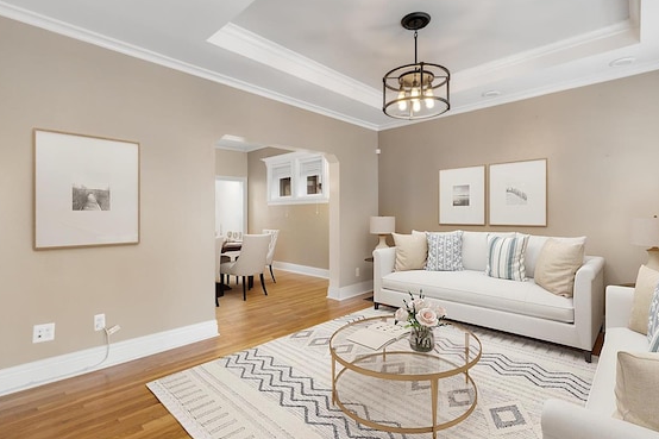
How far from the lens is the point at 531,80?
3499 mm

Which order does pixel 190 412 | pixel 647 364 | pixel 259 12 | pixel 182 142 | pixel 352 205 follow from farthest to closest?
pixel 352 205 → pixel 182 142 → pixel 259 12 → pixel 190 412 → pixel 647 364

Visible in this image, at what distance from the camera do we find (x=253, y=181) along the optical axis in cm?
789

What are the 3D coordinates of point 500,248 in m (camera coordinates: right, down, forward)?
(1.86, 0.31, 3.59)

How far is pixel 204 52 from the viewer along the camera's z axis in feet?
9.91

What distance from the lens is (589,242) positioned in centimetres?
347

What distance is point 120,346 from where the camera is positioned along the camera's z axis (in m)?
2.91

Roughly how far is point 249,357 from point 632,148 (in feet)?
13.5

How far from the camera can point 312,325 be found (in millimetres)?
3708

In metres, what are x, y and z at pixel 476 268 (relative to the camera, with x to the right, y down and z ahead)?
(1.77, 0.58, 3.97)

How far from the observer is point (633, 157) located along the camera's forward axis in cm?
318

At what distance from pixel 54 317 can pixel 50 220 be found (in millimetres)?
723

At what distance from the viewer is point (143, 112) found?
3038 millimetres

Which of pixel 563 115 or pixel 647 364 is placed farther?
pixel 563 115

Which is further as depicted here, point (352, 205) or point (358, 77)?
point (352, 205)

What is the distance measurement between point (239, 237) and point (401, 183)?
12.8 ft

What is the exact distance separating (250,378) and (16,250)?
1891 mm

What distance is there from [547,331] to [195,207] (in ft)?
11.3

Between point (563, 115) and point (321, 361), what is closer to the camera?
point (321, 361)

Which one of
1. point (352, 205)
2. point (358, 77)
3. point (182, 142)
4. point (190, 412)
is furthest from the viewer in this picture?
point (352, 205)

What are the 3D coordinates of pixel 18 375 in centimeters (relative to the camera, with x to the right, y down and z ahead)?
(-218, 109, 248)

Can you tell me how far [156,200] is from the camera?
10.3ft

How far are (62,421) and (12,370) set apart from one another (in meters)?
0.72
